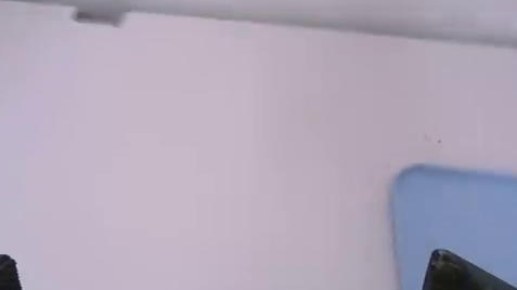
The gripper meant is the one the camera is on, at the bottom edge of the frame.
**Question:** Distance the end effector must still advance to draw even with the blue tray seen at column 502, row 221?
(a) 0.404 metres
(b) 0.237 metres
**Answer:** (b) 0.237 metres

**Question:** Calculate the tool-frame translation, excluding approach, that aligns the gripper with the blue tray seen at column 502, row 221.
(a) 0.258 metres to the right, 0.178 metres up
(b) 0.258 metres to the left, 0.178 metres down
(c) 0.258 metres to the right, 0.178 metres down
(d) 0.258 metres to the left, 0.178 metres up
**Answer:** (c) 0.258 metres to the right, 0.178 metres down

